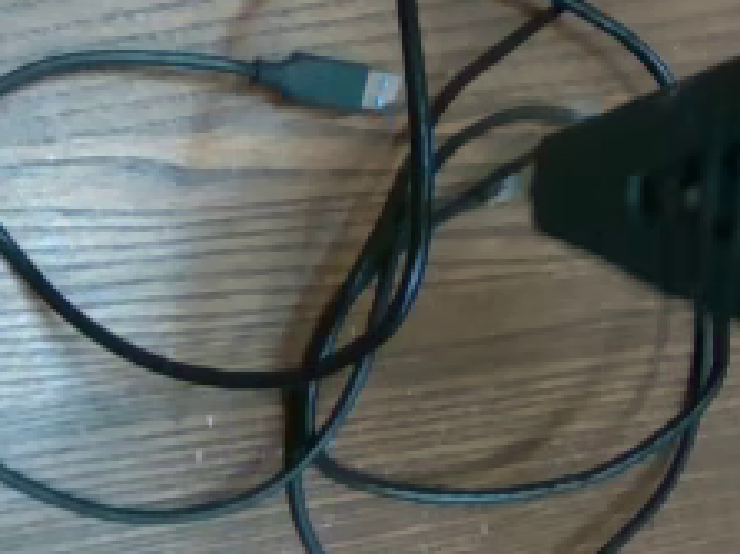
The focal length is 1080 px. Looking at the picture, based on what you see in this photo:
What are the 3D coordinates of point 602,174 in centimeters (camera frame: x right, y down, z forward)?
(3.3, -1.5, 16.6)

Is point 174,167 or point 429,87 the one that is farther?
point 429,87

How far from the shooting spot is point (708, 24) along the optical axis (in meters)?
0.416

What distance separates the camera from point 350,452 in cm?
33.0

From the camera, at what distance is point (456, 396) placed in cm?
34.9

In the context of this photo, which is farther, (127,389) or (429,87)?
(429,87)

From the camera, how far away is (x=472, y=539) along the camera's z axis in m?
0.346

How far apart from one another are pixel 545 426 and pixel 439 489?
4.5 cm

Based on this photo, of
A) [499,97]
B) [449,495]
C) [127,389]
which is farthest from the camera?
[499,97]

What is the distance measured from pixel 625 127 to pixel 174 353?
0.576 ft

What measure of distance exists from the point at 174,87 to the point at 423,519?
0.152 metres

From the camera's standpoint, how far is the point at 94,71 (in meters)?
0.306

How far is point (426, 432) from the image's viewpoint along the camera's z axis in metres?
0.343

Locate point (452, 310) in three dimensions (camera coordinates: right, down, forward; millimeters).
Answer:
(25, 11, 352)

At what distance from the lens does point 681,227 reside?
16.2cm

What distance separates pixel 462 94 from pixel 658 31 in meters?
0.085

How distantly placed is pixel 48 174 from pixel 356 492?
13.2 cm

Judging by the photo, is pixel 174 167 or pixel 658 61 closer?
pixel 174 167

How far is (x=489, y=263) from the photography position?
361 millimetres

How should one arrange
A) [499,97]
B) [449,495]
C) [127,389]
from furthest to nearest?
[499,97] → [449,495] → [127,389]

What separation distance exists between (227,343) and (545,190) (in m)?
0.163

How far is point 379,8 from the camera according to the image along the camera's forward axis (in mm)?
353

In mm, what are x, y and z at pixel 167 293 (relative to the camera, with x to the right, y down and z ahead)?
(-59, 5, 308)
